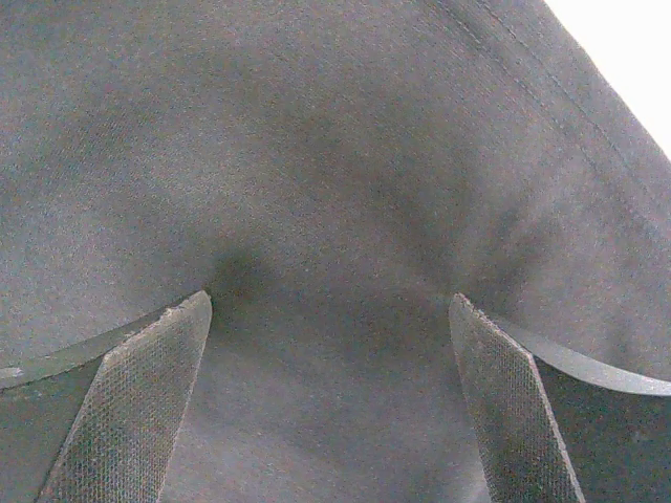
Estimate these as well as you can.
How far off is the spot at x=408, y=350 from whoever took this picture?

16.4 centimeters

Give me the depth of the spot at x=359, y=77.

13.0 centimeters

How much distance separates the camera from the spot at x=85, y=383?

7.8 centimeters

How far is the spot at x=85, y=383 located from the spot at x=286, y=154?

8.7 centimeters

